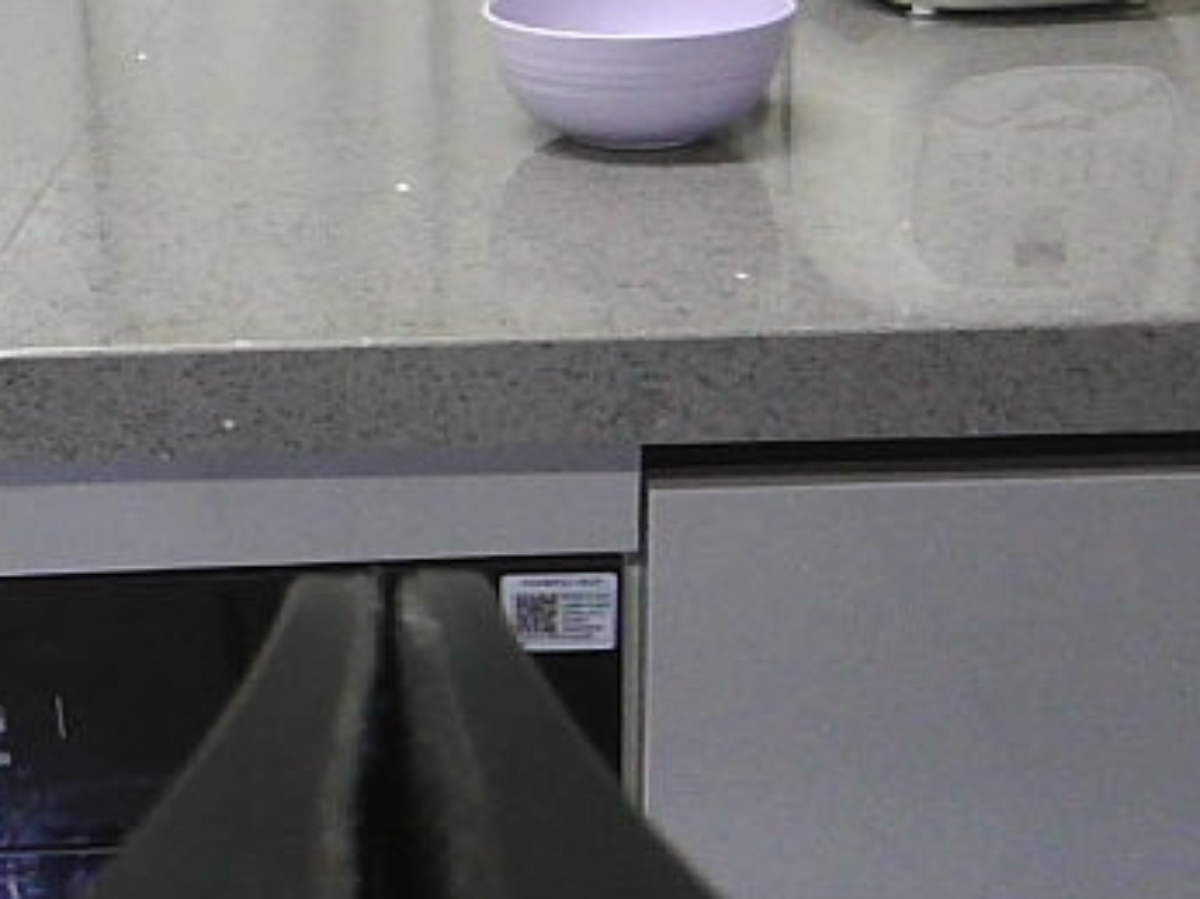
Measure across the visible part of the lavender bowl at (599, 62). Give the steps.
Actual size ≈ 11.4 cm
Edge pixels: (501, 62), (778, 62)
Size in the image = 778 - 501 = 277 px
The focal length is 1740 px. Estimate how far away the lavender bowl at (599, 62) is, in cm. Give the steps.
Distance = focal length × actual size / size in the image = 1740 × 11.4 / 277 = 71.6 cm
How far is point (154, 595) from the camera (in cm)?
60.0
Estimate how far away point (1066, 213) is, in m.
0.66
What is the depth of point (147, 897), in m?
0.08
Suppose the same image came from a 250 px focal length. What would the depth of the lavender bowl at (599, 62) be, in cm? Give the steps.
Distance = focal length × actual size / size in the image = 250 × 11.4 / 277 = 10.3 cm
